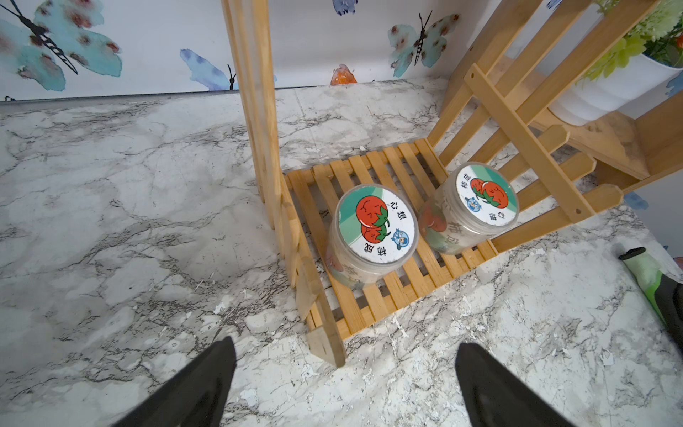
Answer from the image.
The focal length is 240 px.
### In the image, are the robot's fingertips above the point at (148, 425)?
yes

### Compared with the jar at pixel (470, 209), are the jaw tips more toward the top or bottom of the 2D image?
bottom

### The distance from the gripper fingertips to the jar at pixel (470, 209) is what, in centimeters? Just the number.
21.4

